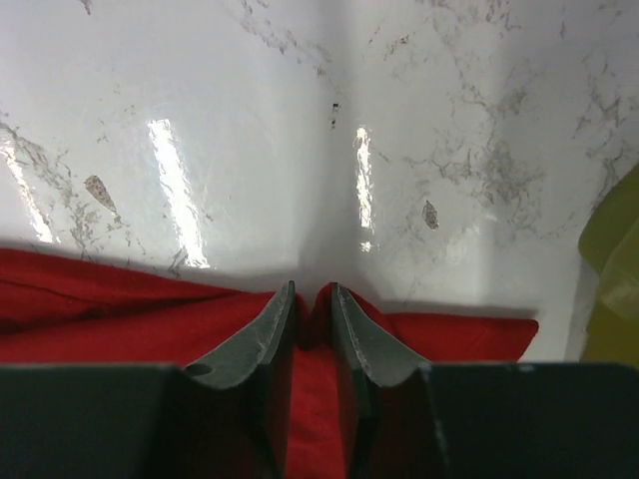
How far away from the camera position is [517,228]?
0.523ft

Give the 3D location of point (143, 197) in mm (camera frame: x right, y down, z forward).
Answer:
(-67, -17, 149)

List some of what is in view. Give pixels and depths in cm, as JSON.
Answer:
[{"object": "basket", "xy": [611, 289], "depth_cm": 13.6}]

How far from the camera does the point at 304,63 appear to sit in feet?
0.429

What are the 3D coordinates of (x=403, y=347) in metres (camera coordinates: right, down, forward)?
(0.020, 0.025, 0.089)

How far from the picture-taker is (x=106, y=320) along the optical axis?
0.532ft

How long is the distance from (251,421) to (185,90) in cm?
11.0

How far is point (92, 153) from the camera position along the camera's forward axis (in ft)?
0.463

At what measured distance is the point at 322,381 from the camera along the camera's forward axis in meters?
0.180

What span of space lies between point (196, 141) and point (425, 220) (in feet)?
0.305

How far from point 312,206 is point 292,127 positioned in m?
0.031

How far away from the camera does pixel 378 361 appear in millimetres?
81

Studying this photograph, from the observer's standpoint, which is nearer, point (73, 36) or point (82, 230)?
point (73, 36)

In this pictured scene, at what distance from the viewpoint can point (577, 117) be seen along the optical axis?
0.141m

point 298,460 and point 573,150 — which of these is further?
point 298,460

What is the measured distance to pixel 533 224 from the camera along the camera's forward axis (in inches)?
6.24

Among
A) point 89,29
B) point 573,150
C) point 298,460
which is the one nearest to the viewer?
point 89,29

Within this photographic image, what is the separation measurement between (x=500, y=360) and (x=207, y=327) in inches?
5.21
